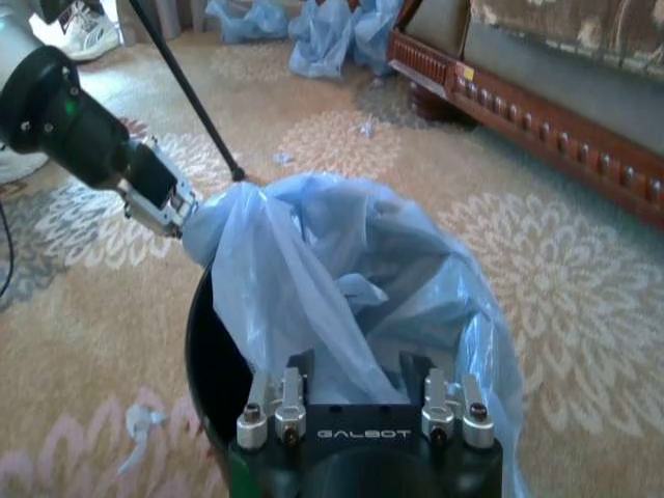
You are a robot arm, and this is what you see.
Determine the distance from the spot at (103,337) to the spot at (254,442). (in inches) 22.3
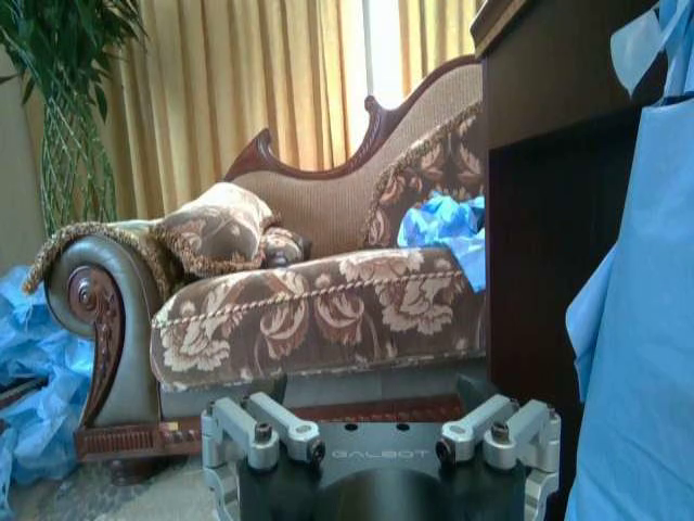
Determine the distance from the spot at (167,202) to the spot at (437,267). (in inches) 85.3
